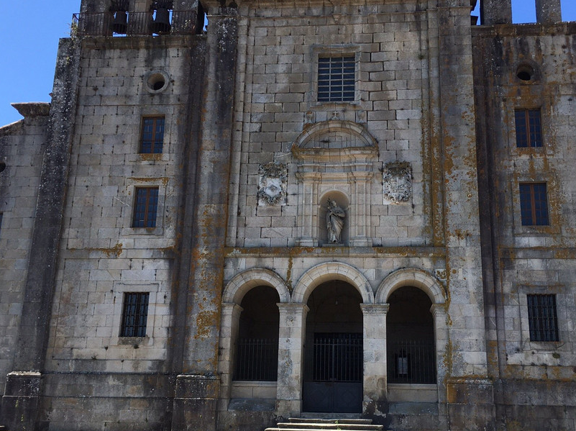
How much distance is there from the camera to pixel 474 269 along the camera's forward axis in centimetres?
1912

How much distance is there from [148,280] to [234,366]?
4036mm

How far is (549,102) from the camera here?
20.8 metres

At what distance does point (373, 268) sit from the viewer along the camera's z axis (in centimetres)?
1973

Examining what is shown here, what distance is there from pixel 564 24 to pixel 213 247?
14333 mm

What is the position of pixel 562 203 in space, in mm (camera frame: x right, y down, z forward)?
(8978, -375, 19930)

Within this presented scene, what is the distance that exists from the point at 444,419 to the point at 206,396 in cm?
718

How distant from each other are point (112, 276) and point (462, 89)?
1333 centimetres

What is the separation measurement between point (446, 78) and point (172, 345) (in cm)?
1268

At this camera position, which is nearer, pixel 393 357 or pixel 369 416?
pixel 369 416

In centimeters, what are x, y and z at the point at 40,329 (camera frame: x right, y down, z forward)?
(-812, 375, 2081)

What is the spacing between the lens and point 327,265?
19.9 metres

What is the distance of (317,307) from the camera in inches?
902

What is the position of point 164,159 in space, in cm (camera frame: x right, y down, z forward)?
(-433, -197, 2198)

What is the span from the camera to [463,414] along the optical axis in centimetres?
1797

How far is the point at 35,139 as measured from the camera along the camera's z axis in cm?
2325

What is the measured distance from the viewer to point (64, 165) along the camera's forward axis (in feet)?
73.0

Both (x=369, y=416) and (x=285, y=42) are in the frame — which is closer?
(x=369, y=416)

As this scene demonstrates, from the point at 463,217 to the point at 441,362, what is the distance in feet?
15.0

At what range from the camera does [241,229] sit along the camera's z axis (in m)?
20.8
